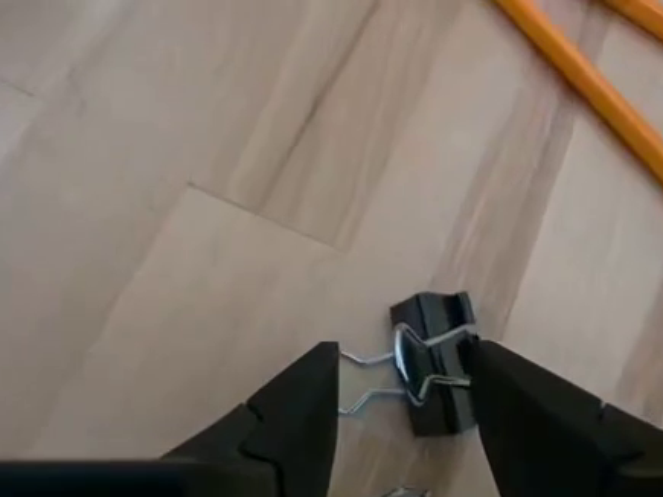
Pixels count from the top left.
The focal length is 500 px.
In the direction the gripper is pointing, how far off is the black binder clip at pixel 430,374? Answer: 6 mm.
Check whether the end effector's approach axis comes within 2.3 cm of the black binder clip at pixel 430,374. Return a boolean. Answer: True
